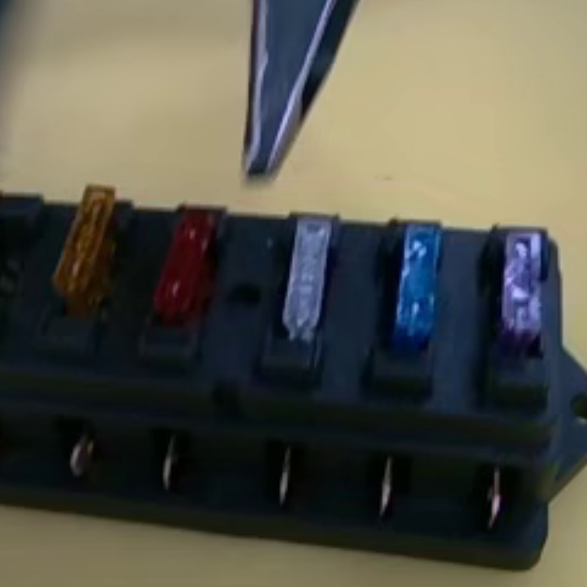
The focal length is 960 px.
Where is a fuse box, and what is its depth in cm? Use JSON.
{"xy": [317, 378], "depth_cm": 13.6}
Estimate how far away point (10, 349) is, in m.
0.146
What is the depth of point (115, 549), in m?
0.159
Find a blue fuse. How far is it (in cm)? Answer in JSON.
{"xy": [420, 237], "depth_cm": 14.6}
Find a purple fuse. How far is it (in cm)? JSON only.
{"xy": [524, 244], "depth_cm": 14.3}
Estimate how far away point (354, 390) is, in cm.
13.6
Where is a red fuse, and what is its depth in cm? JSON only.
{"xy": [183, 291], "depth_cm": 14.4}
